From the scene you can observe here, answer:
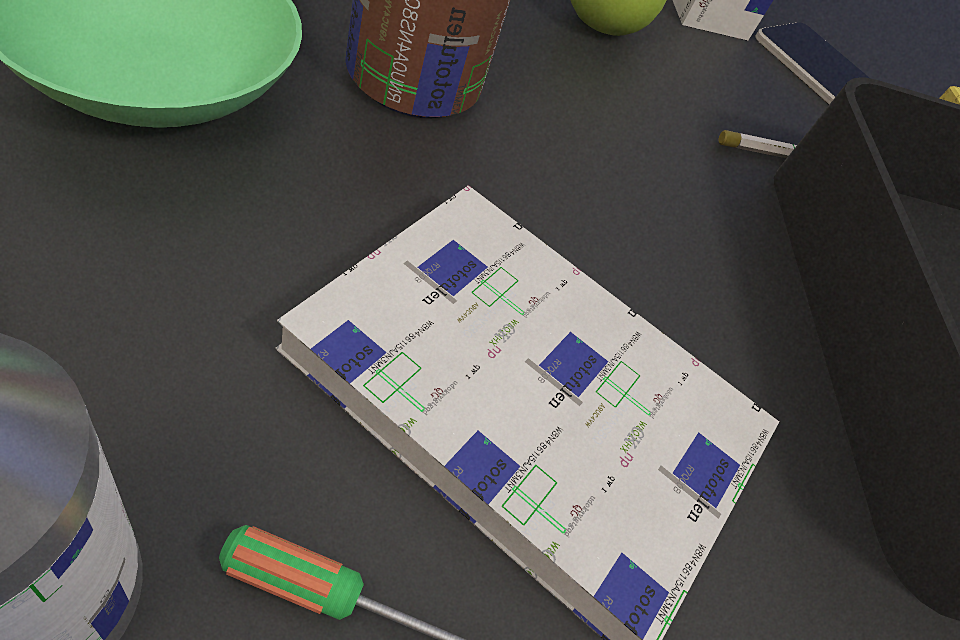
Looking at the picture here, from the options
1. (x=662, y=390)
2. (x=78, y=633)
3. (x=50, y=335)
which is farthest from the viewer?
(x=662, y=390)

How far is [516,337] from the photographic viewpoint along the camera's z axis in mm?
320

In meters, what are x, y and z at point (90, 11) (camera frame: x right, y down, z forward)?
(-0.217, -0.172, 0.389)

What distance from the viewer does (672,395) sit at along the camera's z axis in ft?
1.06

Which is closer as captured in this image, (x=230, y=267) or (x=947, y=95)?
(x=230, y=267)

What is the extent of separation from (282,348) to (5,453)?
0.553ft

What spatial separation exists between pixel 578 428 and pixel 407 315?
90 mm

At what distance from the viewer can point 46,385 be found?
158 millimetres

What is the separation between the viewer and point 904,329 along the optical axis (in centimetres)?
34.5

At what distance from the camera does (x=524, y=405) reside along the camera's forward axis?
0.983 feet

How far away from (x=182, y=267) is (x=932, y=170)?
50.2 centimetres

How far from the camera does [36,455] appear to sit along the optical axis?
0.482 ft

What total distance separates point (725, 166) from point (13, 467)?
17.91 inches

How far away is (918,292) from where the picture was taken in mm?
342

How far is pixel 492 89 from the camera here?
0.47 metres

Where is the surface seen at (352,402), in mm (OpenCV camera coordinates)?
(-54, 35, 296)

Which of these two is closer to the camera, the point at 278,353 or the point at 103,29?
the point at 278,353
